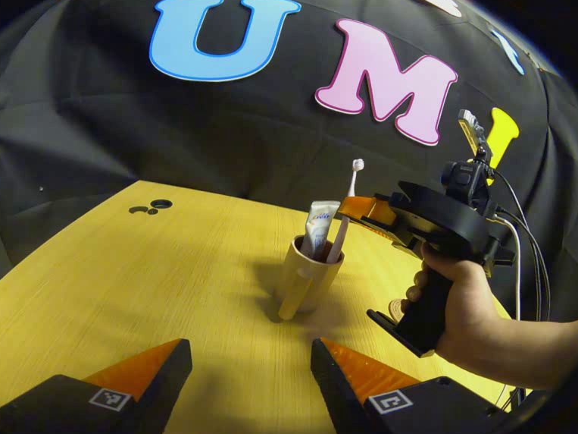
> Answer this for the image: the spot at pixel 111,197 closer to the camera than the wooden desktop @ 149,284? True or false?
False
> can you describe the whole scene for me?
a yellowish wooden table stands in front of a black cloth backdrop with big colorful letters on it. a tan cup on the table holds a toothpaste tube and a toothbrush, and a hand on the right holds a black gripper with orange fingers up to it. another pair of orange and black gripper fingers shows at the bottom of the view.
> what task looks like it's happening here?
putting toothbrush things in a cup, or taking them out
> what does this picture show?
a person's hand holding a black and orange gripper next to a cup with a toothbrush and toothpaste on a wooden table.
